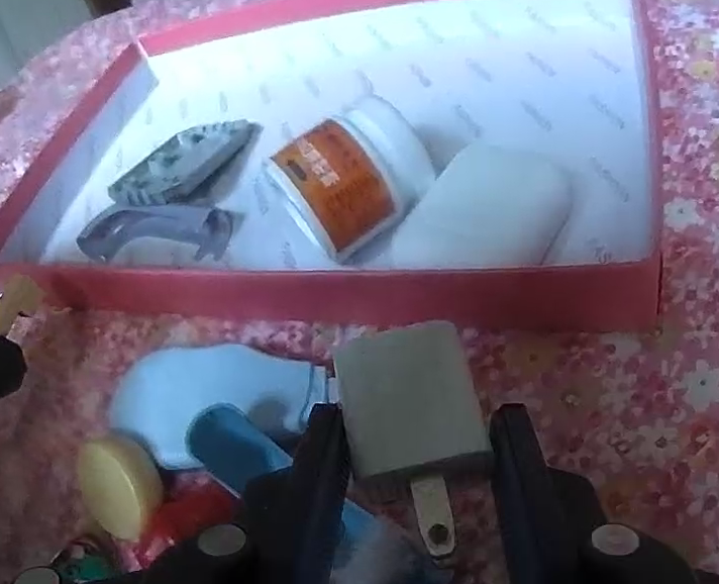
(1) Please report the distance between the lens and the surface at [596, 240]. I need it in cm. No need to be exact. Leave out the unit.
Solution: 18
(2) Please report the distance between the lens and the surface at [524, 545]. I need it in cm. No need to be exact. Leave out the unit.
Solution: 8
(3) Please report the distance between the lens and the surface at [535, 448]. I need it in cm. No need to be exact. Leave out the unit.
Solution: 10
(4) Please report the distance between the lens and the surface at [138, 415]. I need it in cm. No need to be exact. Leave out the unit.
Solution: 18
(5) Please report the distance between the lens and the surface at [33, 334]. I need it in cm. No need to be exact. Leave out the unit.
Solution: 25
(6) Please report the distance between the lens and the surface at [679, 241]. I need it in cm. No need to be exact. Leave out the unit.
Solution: 17
